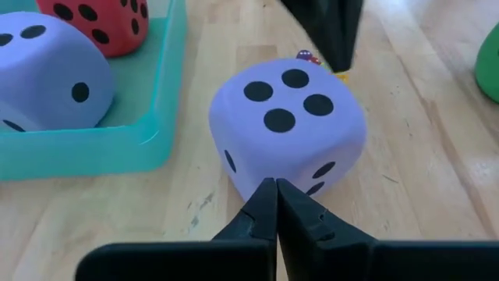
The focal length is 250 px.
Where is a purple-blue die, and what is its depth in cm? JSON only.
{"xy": [288, 121], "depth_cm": 13.6}
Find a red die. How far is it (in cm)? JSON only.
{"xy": [111, 20], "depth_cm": 25.6}
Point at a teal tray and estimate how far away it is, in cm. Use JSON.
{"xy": [125, 147], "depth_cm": 18.1}
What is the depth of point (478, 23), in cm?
32.6
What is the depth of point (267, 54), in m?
0.295
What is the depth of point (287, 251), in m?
0.085
